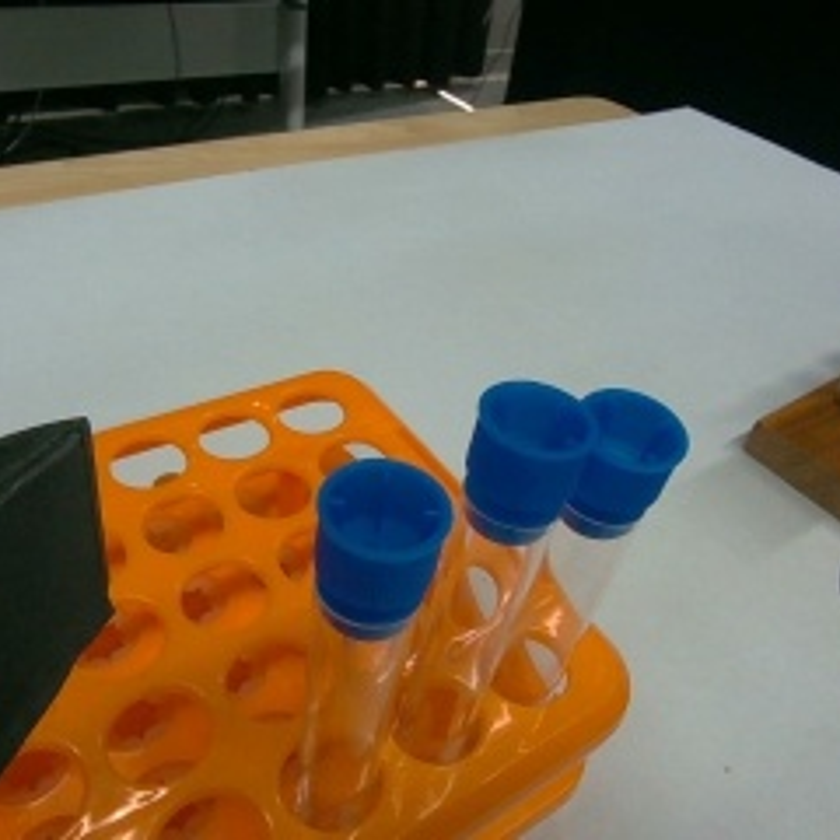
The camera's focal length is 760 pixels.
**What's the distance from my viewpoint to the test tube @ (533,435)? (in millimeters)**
103 millimeters

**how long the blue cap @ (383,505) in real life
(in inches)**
0.9 inches

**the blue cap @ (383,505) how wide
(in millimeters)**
14 millimeters

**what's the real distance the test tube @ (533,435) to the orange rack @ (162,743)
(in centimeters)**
9.0 centimeters

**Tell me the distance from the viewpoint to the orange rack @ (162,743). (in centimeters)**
13.7 centimeters

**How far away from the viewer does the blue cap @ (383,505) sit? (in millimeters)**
93 millimeters

